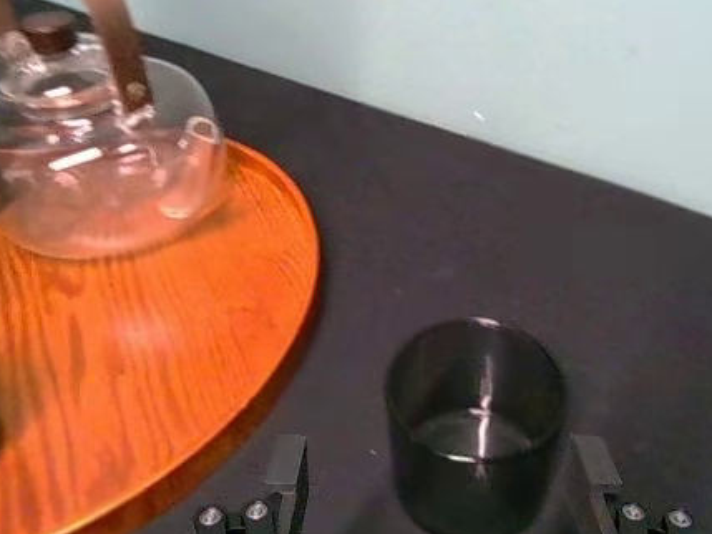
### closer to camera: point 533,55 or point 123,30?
Point 123,30

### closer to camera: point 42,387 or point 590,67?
Point 42,387

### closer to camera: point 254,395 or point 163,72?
Point 254,395

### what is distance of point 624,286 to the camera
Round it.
~34 centimeters

